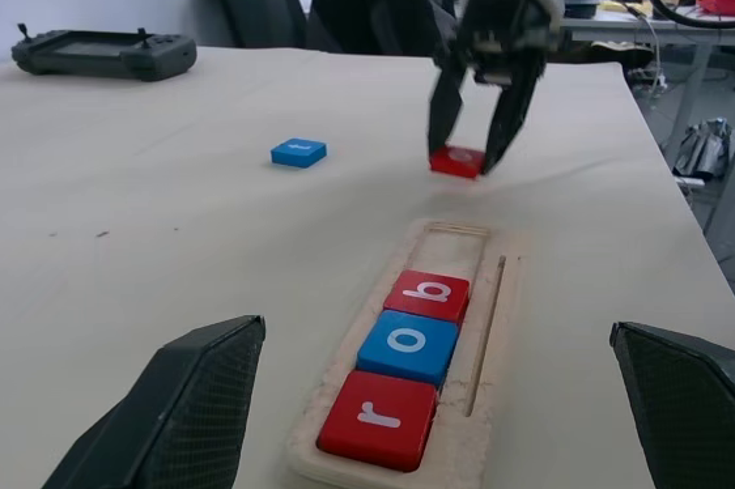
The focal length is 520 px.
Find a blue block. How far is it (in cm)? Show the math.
Position in the image: (407, 347)
Edge pixels: (366, 337), (451, 355)
Size in pixels = √((451 − 366)² + (355 − 337)²) = 87 px
Real size ≈ 3.2 cm
Distance = focal length × real size / size in pixels = 520 × 3.2 / 87 = 19.1 cm
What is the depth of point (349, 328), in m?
0.204
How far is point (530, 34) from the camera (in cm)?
27.7
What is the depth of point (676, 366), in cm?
8.0
